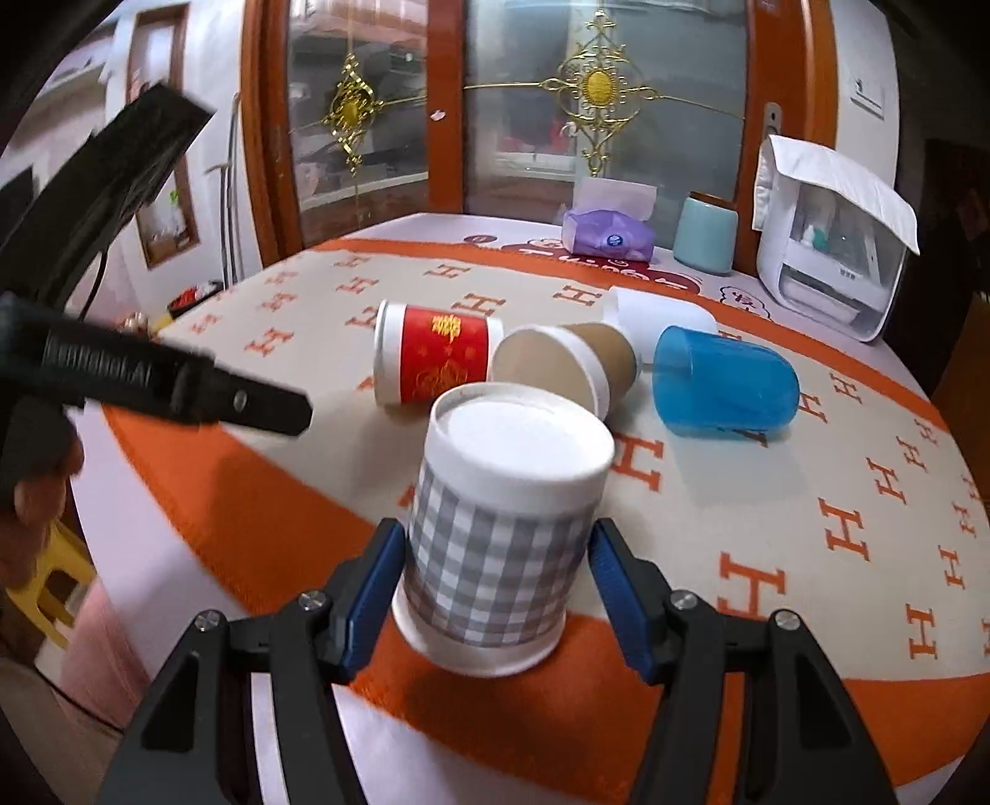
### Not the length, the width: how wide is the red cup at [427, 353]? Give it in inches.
2.7 in.

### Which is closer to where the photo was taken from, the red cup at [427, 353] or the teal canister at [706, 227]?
The red cup.

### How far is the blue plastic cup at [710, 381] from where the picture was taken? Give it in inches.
8.0 in.

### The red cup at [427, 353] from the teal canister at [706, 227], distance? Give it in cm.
55.4 cm.

